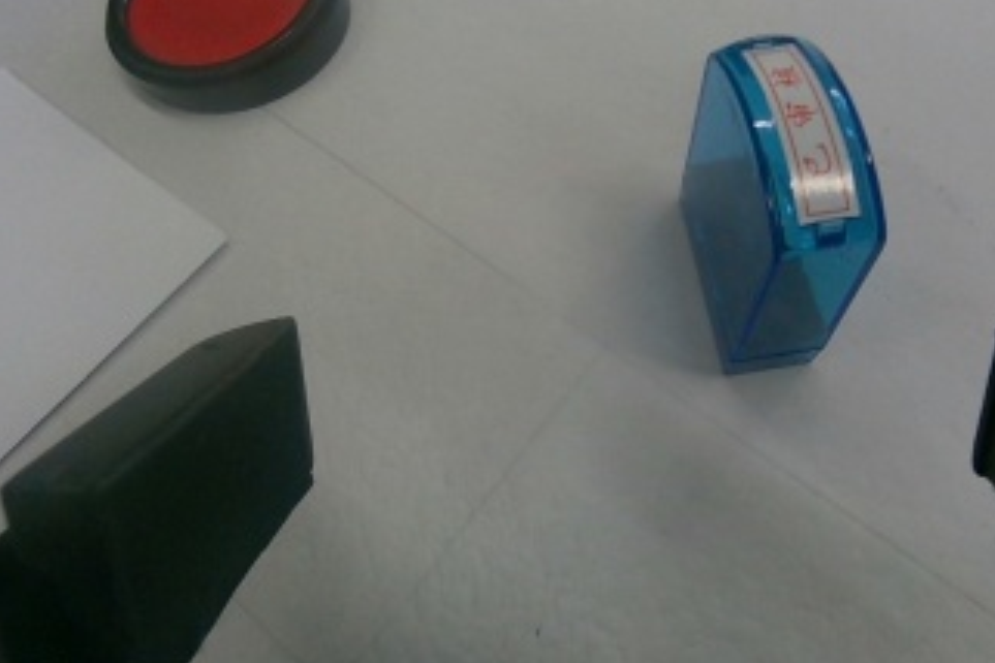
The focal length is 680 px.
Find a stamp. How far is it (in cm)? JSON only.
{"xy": [782, 209], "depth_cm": 10.9}
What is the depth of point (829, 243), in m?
0.109
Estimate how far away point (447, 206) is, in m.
0.178
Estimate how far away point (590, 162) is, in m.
0.182
